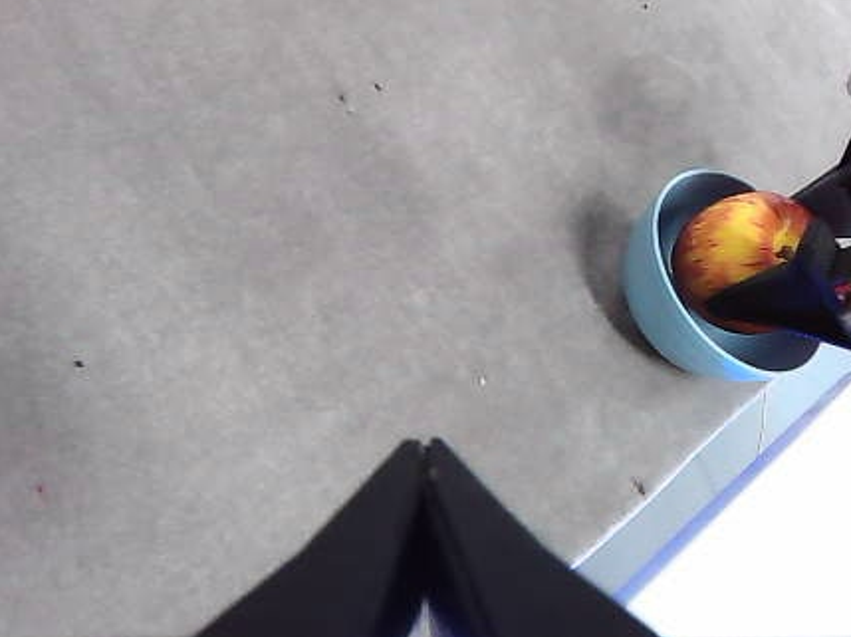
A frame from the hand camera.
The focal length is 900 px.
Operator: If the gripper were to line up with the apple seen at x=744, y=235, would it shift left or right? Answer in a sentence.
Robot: Relative to my fingers, the apple seen at x=744, y=235 is on my right.
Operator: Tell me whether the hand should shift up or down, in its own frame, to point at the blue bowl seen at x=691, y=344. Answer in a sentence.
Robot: In the gripper's own frame, the vertical direction toward the blue bowl seen at x=691, y=344 is down.
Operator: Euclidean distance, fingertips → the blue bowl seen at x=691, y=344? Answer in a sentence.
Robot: From the end effector fingertips to the blue bowl seen at x=691, y=344 it is 36.3 centimetres.
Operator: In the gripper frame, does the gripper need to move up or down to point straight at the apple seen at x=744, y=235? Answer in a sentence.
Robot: For pointing at the apple seen at x=744, y=235, the required vertical shift in the end effector's frame is down.
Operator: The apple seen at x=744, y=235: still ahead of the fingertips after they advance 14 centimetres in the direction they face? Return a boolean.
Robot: true
